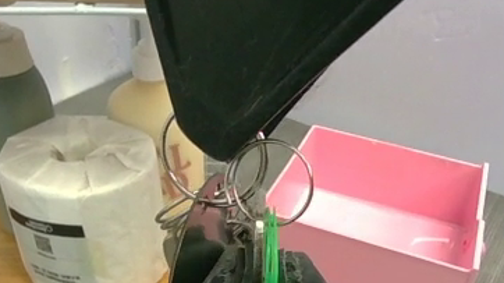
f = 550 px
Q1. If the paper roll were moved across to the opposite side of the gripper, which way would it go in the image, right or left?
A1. Right.

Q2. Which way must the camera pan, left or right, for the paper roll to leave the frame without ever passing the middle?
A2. Right.

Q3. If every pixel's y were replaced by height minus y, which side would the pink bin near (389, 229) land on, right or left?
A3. Right.

